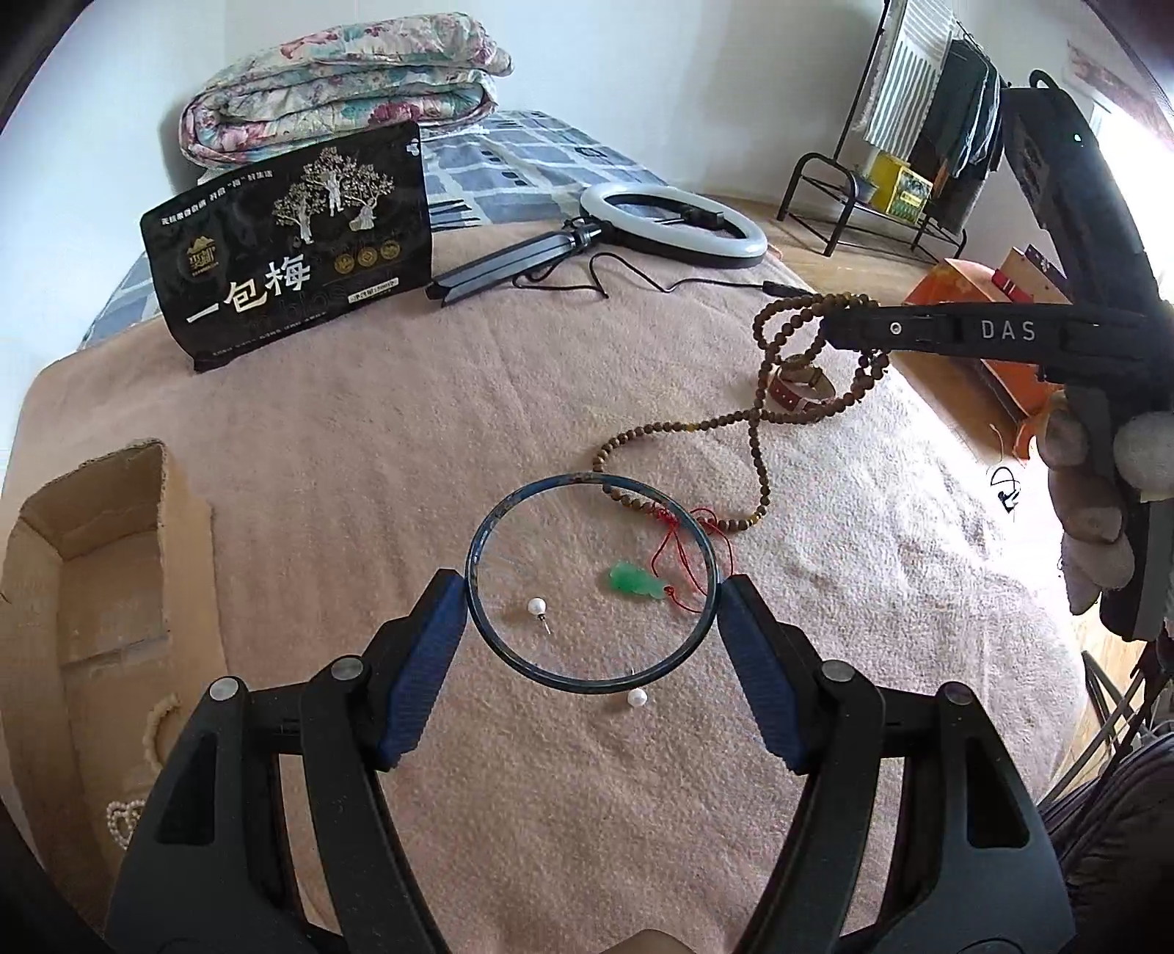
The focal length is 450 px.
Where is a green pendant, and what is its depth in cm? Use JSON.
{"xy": [633, 579], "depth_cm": 22.8}
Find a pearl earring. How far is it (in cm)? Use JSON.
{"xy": [537, 607], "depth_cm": 20.9}
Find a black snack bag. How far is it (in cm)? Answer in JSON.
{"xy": [293, 250], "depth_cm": 26.8}
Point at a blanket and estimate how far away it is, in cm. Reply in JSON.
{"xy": [832, 526], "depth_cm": 27.1}
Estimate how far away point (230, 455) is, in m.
0.23
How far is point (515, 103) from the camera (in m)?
1.14
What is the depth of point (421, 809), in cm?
14.3
